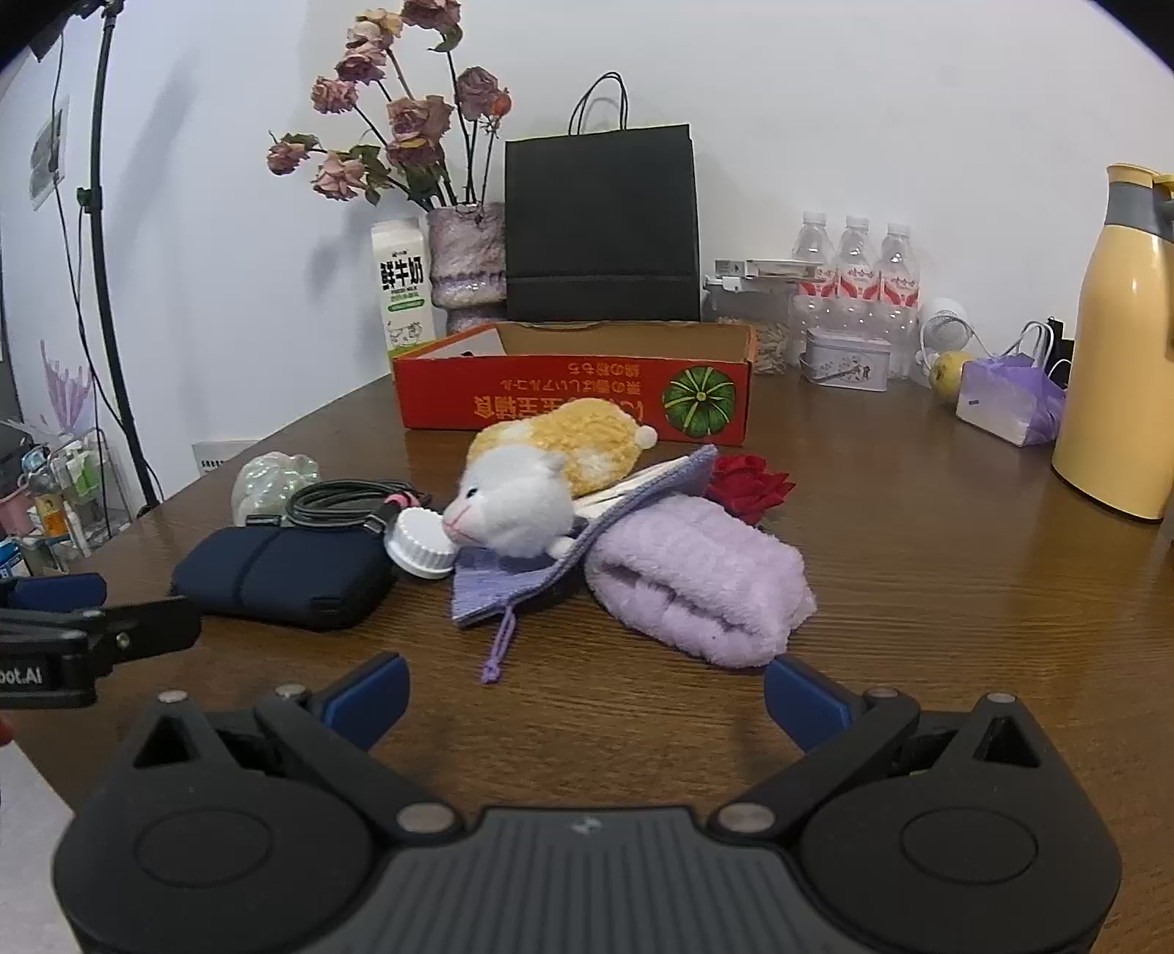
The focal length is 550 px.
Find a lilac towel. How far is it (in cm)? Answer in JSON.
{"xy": [698, 577], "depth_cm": 21.1}
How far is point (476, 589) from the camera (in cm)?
25.1
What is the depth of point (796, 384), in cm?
61.1
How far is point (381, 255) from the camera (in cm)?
63.0
